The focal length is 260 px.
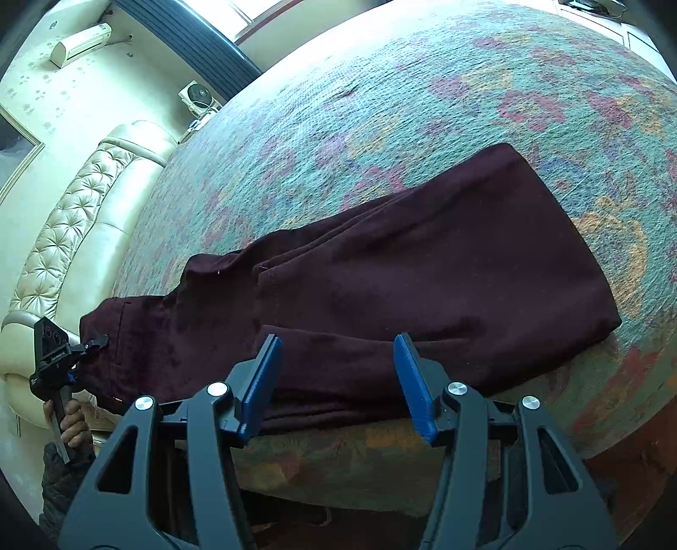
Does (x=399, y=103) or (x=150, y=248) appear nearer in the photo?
(x=399, y=103)

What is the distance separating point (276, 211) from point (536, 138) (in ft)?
1.11

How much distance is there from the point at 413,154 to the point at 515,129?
12.6 cm

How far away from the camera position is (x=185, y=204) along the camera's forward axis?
64.1 cm

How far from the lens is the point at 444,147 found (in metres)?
0.24

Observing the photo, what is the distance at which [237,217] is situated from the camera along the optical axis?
409mm

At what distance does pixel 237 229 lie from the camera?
39.0 cm

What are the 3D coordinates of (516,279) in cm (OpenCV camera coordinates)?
(12.2, 0.4, 14.7)

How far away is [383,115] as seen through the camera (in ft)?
1.04

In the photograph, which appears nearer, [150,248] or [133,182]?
[150,248]

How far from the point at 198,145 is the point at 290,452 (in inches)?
49.98

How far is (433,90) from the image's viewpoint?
0.29 metres

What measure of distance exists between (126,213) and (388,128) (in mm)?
1443

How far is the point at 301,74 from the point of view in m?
0.68

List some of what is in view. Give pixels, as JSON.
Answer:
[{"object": "cream tufted headboard", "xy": [72, 237]}]

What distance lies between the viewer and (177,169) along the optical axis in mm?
1011

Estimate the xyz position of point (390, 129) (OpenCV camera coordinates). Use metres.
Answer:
(0.069, -0.187, 0.296)

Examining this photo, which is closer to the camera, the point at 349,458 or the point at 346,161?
the point at 349,458
